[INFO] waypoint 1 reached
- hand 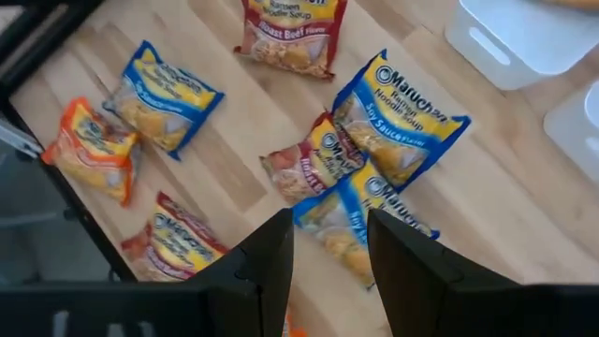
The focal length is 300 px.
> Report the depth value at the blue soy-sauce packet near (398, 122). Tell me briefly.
It's roughly 34.7 cm from the lens.
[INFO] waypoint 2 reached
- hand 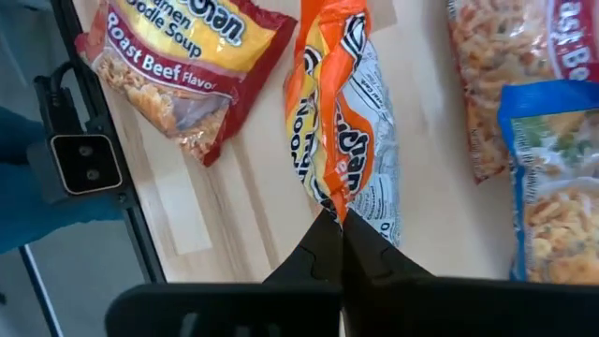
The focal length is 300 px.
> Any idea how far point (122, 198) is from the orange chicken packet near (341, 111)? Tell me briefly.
About 22.2 cm apart.
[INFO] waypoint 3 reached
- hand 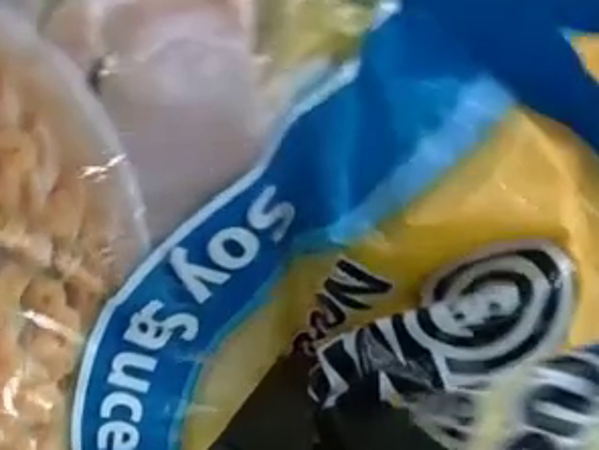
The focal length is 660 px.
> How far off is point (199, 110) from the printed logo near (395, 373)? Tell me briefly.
Estimated: 5.1 cm.
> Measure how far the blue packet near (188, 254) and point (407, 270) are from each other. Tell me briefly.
roughly 3.5 cm
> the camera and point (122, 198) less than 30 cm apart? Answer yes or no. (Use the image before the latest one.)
Yes.
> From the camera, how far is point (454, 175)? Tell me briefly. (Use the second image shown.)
Close to 18.8 cm.
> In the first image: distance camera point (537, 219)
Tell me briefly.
About 36.0 cm from the camera.
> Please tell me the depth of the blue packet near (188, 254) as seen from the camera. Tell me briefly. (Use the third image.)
The camera is 10.6 cm from the blue packet near (188, 254).
